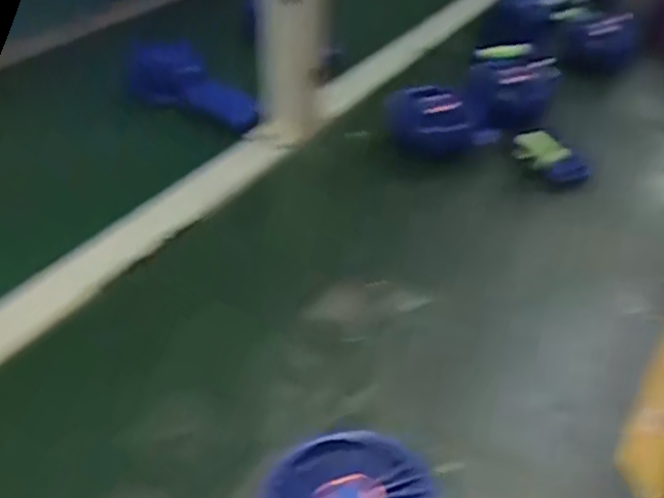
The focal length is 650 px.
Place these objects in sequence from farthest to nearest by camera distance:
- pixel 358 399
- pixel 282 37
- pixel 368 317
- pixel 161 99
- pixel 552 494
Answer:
pixel 161 99 > pixel 282 37 > pixel 368 317 > pixel 358 399 > pixel 552 494

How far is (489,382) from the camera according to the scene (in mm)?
440

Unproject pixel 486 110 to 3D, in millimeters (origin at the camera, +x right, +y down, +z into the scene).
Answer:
(154, -138, 647)

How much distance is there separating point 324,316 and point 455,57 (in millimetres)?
421

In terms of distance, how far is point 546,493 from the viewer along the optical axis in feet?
1.24

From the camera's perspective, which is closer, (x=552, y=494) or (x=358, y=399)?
(x=552, y=494)

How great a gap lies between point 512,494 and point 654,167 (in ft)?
1.89

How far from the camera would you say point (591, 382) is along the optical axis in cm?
44.5

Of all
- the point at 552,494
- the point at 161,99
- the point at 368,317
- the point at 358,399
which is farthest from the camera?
the point at 161,99

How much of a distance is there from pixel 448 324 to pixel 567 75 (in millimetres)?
420

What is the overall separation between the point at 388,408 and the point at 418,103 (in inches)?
12.91

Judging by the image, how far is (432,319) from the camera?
1.567 feet

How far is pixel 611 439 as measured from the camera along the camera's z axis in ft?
1.34

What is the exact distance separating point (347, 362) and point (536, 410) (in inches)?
4.97

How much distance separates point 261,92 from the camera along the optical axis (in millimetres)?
654

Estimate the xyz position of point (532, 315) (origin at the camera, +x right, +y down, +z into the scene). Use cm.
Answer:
(15.2, 5.0, 49.0)

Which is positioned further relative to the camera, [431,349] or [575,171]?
[575,171]

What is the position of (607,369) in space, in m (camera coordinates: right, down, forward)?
(0.192, 0.084, 0.451)

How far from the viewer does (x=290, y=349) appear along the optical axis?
454 mm

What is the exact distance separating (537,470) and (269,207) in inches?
11.84

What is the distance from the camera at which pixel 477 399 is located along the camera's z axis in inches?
16.88

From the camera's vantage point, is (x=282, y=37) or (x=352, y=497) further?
(x=282, y=37)

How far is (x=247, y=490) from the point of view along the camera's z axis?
1.213 ft
